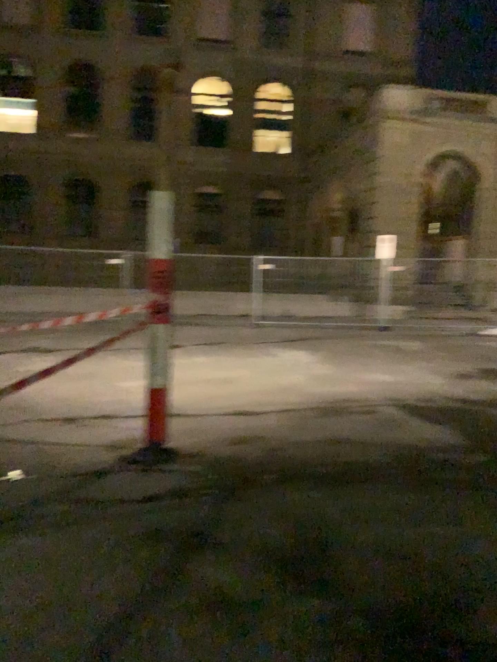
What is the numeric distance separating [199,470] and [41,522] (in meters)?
1.17

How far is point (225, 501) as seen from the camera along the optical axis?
3334 mm

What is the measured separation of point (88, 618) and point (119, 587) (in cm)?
23

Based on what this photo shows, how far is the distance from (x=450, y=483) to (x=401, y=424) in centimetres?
129

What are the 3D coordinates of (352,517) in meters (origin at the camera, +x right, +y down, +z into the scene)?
(0.59, 1.10, 3.13)

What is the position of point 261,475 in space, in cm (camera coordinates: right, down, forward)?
(10, 105, 380)

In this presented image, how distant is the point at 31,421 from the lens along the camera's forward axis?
4828 millimetres

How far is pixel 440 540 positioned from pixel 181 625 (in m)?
1.45

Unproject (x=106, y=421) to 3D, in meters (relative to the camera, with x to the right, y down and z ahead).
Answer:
(-1.27, 0.88, 4.97)

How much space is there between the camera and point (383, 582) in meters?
2.47

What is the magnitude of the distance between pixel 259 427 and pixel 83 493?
6.29 feet

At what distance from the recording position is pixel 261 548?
2.77m

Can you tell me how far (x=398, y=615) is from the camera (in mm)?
2238

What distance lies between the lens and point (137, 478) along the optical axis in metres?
3.69

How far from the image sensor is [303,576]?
2514mm

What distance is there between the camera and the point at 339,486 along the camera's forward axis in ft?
11.8

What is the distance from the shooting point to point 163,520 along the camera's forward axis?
3.07 m
